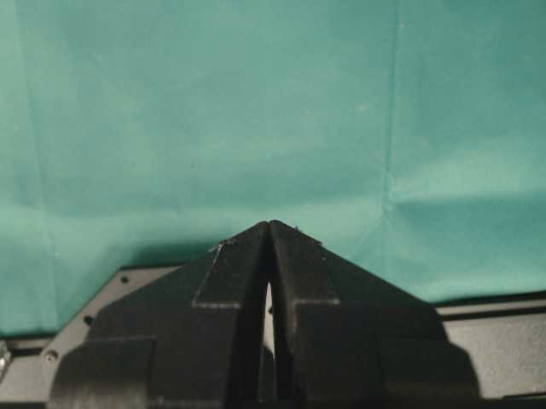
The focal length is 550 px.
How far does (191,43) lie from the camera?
0.32 meters

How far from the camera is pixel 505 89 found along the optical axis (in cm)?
34.7

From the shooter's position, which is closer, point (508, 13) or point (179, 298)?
point (179, 298)

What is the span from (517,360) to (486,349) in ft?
0.08

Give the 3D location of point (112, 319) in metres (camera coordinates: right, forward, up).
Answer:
(-0.018, 0.064, -0.012)

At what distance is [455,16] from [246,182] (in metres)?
0.16

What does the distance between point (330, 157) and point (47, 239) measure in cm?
18.0

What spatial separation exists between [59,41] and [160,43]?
0.06 m

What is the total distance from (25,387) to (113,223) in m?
0.12

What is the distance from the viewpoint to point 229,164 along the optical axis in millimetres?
338

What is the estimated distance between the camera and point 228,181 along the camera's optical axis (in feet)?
1.12

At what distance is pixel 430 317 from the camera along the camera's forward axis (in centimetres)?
6.6

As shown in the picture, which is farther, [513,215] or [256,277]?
[513,215]

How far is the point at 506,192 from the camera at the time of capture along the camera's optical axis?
14.25 inches

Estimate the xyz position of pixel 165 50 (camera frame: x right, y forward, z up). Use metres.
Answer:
(-0.060, 0.316, 0.092)

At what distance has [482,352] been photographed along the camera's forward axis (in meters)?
0.37

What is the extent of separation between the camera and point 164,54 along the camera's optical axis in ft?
1.04

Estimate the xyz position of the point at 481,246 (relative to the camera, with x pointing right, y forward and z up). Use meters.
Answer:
(0.140, 0.368, -0.023)

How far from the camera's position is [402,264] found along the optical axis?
36.4 cm

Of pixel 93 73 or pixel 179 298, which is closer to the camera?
pixel 179 298
